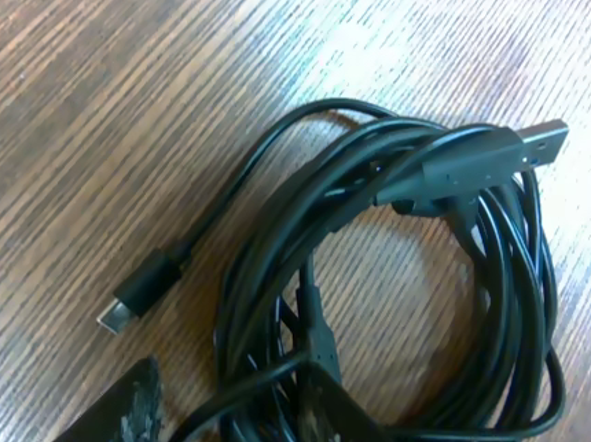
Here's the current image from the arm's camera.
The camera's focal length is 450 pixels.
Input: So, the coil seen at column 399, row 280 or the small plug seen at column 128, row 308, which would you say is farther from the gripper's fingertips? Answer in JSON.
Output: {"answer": "coil"}
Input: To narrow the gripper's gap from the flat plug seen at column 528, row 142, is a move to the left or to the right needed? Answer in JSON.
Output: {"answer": "right"}
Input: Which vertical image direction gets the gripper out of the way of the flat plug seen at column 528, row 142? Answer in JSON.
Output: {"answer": "down"}
